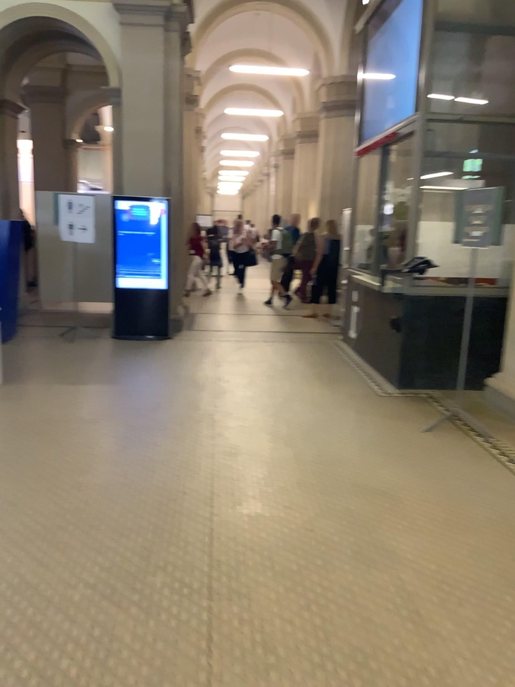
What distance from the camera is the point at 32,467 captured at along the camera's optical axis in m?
3.44

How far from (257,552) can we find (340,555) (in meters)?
0.38

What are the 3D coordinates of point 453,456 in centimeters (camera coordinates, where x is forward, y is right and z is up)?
(383, 132, -80)

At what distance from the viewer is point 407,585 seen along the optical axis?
2434 millimetres

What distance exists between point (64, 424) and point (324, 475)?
6.37 ft

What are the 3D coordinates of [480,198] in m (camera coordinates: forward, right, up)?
(4.14, 1.62, 0.99)

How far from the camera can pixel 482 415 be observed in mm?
4609

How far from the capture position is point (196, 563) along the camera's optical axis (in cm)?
253

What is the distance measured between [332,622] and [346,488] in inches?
46.2

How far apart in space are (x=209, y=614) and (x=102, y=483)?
1.29m

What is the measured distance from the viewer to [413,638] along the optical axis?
2115mm

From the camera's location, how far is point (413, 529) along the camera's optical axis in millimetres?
2900

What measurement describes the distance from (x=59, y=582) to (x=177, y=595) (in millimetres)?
499

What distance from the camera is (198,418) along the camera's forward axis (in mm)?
4410

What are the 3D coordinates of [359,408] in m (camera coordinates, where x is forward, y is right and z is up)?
(4.84, 0.87, -0.61)

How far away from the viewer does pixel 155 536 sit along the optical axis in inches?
108

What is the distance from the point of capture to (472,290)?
425 centimetres

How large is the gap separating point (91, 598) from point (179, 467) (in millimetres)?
1282
